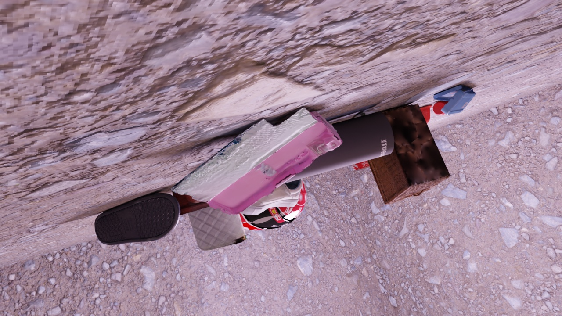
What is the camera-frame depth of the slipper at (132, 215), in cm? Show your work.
Opposite edges: (96, 235), (179, 208)
Actual size across the view ≈ 22.3 cm
Size in the image = √((179 − 96)² + (235 − 208)²) = 87 px
Focal length ≈ 400 px
Depth = focal length × actual size / size in the image = 400 × 22.3 / 87 = 102.5 cm
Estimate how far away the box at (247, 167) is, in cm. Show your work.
Opposite edges: (192, 203), (320, 115)
Actual size across the view ≈ 23.5 cm
Size in the image = √((320 − 192)² + (203 − 115)²) = 155 px
Depth = focal length × actual size / size in the image = 400 × 23.5 / 155 = 60.6 cm
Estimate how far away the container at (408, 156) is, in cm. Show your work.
Opposite edges: (385, 110), (419, 194)
Actual size across the view ≈ 20.0 cm
Size in the image = √((419 − 385)² + (194 − 110)²) = 91 px
Depth = focal length × actual size / size in the image = 400 × 20.0 / 91 = 87.9 cm
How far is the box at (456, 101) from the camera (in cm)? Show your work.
Opposite edges: (433, 97), (475, 93)
Actual size across the view ≈ 9.8 cm
Size in the image = √((475 − 433)² + (97 − 93)²) = 42 px
Depth = focal length × actual size / size in the image = 400 × 9.8 / 42 = 93.3 cm
